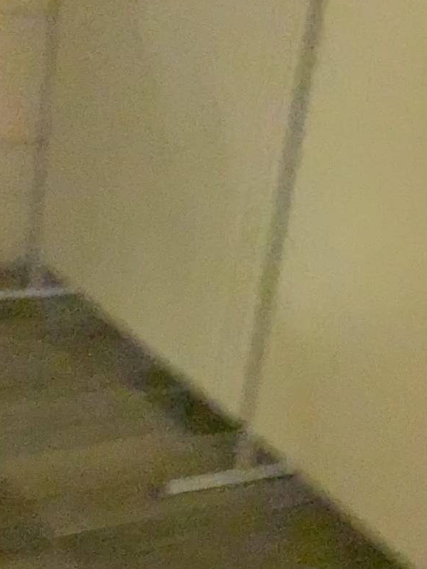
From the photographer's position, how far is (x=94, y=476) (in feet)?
8.53

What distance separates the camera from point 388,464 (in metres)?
2.21

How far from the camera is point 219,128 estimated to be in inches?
105

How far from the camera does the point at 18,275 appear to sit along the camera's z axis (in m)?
3.75

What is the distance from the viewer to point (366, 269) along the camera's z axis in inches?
88.5

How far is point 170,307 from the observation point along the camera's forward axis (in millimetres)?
2928

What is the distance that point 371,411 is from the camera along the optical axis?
2250mm

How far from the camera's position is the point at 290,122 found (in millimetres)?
2446

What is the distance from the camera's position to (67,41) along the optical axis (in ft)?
11.0

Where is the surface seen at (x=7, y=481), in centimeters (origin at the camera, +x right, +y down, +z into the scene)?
(-45, 43, 252)
